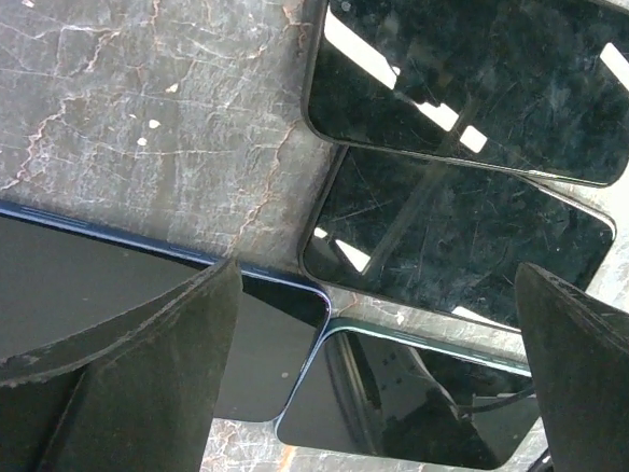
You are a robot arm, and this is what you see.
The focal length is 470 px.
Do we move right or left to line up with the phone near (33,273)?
Left.
